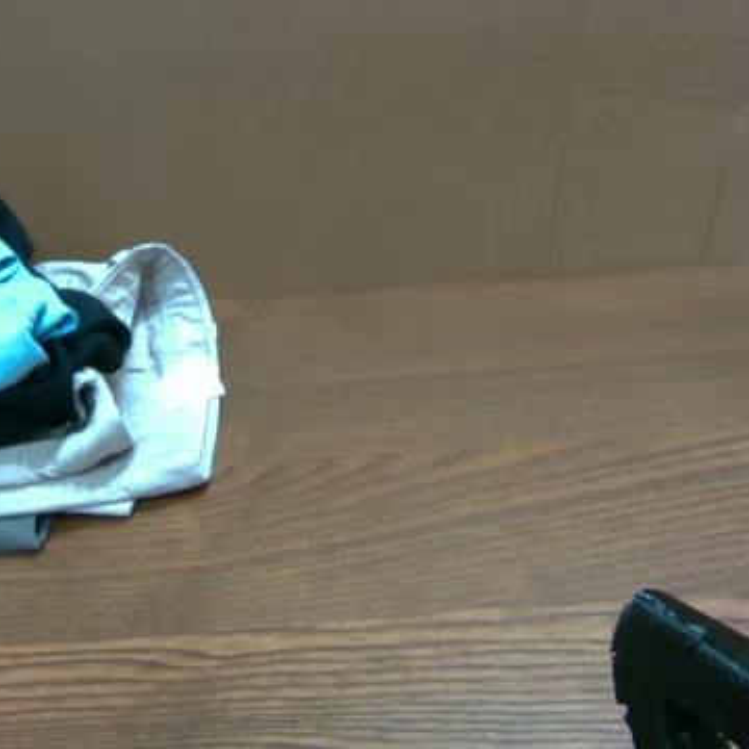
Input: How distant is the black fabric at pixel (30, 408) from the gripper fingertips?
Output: 28.9 centimetres.
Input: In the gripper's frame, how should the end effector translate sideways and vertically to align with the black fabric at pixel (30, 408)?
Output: 14.1 centimetres left, then 9.6 centimetres down.
